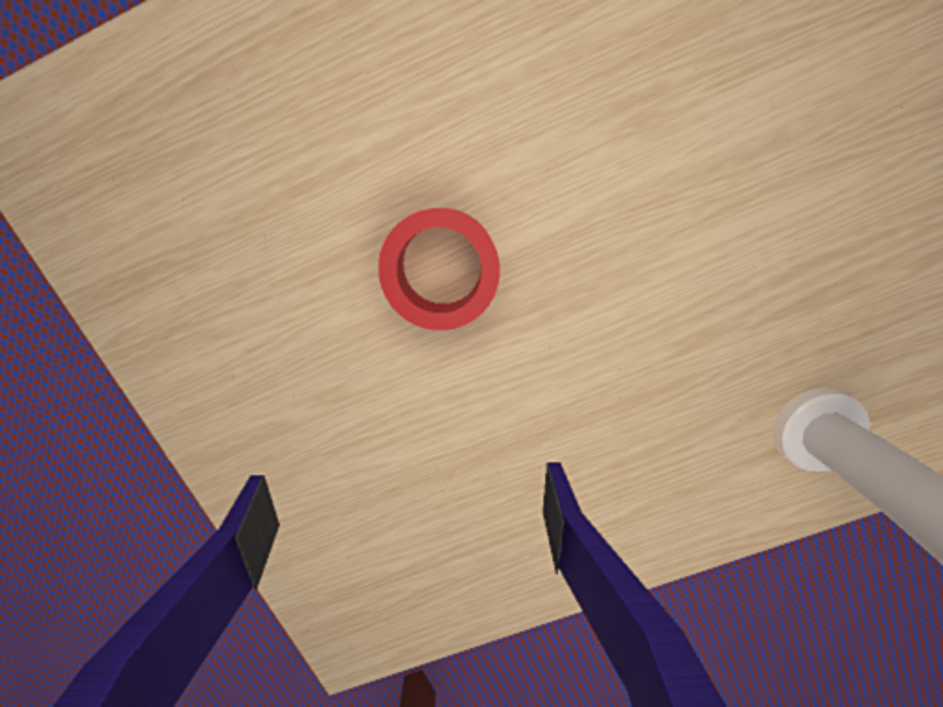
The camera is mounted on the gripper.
the roll of tape at (428, 308) fingertip range - 31.0 cm
the spot at (628, 89) offset from the jaw tips along pointing direction - 37.1 cm
distance from fingertips to the spot at (181, 302) - 43.9 cm
Fingers up or down in cam image for the spot at (628, 89) - up
gap fingertips the spot at (645, 293) - 39.5 cm
TCP lateral offset to the spot at (628, 89) - right by 17.9 cm
